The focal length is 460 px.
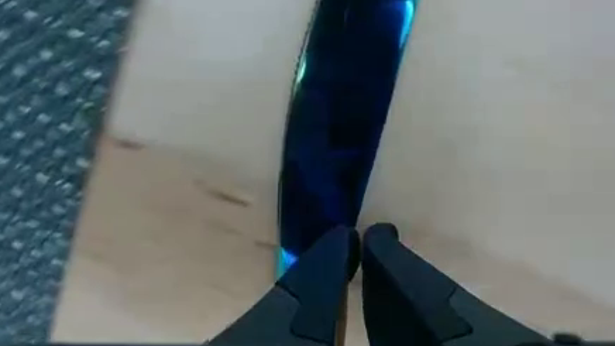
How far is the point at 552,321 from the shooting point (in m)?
0.105

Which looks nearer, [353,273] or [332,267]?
[332,267]

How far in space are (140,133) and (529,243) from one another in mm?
90

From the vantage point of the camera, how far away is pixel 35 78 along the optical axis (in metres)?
0.104

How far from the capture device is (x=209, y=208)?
0.107 meters

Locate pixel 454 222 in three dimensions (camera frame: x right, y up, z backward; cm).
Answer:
(3.3, -1.1, -10.0)

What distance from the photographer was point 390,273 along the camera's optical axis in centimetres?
7.9

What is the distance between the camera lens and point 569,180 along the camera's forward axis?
3.71 inches

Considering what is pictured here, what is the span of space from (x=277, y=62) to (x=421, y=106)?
0.031 metres

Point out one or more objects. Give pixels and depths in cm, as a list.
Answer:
- blue utensil (350, 105): 9.4 cm

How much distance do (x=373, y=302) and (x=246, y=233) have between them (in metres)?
0.037

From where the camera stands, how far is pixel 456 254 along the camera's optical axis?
0.103 m

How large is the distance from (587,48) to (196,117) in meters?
0.080

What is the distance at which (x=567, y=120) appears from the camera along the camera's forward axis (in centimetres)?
9.1

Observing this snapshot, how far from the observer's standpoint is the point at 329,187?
10.0 centimetres

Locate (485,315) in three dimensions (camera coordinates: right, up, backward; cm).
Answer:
(2.5, -2.0, -6.4)

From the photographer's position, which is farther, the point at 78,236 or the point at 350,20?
the point at 78,236
